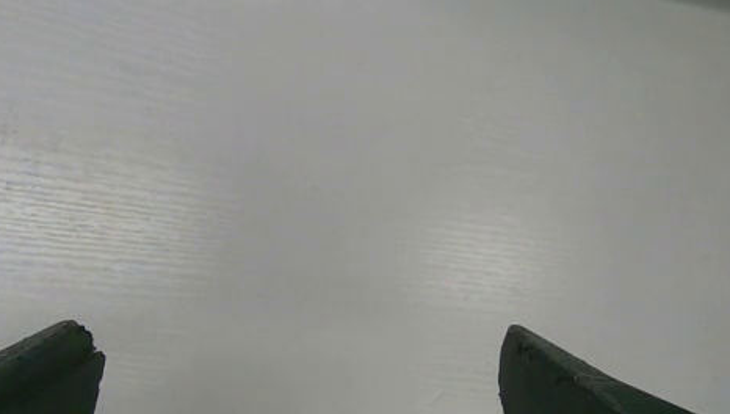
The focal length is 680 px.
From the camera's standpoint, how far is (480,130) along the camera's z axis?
36.0cm

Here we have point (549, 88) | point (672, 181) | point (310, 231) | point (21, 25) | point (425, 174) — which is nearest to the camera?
point (21, 25)

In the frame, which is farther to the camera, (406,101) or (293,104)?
(406,101)

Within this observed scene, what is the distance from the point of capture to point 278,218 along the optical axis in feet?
1.00

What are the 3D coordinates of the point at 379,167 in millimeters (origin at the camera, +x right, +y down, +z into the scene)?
(6, -19, 332)

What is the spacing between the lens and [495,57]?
37.0 cm

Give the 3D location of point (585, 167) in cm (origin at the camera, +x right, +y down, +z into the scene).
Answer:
(12.1, -2.1, 38.8)

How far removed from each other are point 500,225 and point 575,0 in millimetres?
139

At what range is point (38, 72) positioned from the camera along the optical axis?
268 millimetres

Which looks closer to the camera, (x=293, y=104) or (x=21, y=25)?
(x=21, y=25)

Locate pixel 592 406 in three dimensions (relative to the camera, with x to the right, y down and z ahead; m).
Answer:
(0.032, 0.028, 0.097)

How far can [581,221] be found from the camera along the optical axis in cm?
38.3

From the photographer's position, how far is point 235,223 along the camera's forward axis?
0.30 meters

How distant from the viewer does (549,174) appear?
0.38 metres

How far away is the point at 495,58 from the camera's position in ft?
1.21

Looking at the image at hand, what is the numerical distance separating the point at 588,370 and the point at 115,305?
0.21 metres

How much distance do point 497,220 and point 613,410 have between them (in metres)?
0.27

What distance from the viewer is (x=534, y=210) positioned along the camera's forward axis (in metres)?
0.37

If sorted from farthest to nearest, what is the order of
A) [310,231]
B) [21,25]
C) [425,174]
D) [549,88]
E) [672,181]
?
[672,181]
[549,88]
[425,174]
[310,231]
[21,25]

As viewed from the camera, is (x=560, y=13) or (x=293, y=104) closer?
(x=293, y=104)

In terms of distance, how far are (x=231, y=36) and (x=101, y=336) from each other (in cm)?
14.2

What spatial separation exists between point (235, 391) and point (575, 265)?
19.9 cm
